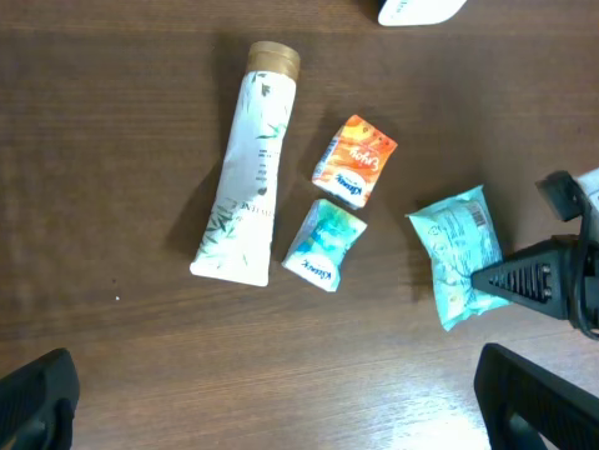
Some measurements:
Estimate, in the real 3D scene, the distance from the point at <48, 328> to the point at <512, 309>. No need to be exact. 465 millimetres.
Can you tell how far the point at <361, 126> is from the camera? No need to be exact. 389 millimetres.
i need the depth for the point at <527, 221>
No need to be exact. 467 millimetres.
The point at <512, 309> is how far from the camera? No need to be exact. 456 millimetres.
Distance of the point at <48, 328> from the lens? No need to be exact. 333 millimetres.
Could you check if the point at <48, 331> is closer to the camera than 200 millimetres? Answer yes or no. No.
